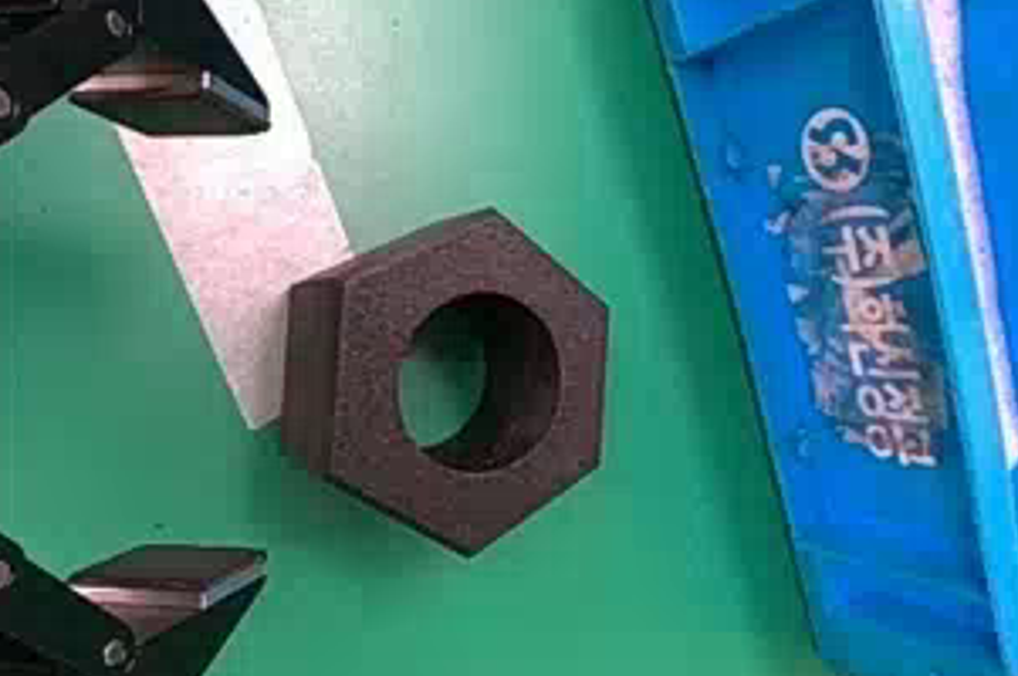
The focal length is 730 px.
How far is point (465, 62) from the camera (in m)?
0.250
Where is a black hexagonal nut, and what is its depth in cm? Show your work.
Location: (468, 485)
Endpoints: (324, 274), (574, 482)
Apparent size = sqrt((574 - 324)^2 + (482 - 274)^2) = 325 px
Real size: about 9.3 cm
Depth = focal length * real size / apparent size = 730 * 9.3 / 325 = 20.9 cm
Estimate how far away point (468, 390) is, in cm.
25.6
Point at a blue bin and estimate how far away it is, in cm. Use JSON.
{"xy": [928, 86], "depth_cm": 22.7}
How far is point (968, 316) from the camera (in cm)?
24.3
